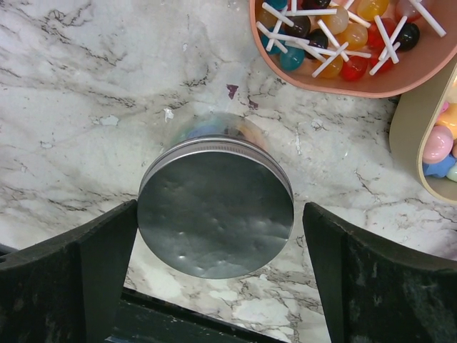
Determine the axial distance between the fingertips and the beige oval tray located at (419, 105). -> 4.7 cm
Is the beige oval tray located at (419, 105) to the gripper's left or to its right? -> right
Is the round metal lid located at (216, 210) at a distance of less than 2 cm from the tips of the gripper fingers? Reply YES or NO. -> YES
